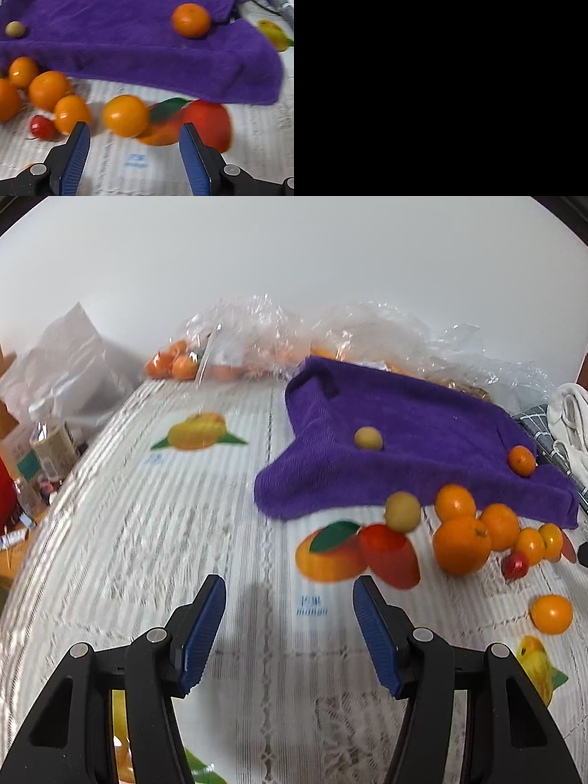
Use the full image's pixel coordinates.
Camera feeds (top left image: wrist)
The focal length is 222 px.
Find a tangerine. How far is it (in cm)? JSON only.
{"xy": [191, 20], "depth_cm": 22.1}
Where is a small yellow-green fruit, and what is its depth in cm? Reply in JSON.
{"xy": [16, 29], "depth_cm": 26.1}
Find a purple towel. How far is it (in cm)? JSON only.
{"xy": [122, 20], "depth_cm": 27.1}
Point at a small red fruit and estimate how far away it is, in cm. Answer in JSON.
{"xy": [42, 126], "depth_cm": 16.4}
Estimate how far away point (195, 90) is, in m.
0.187
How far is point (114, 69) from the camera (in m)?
0.202
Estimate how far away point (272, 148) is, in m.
0.148
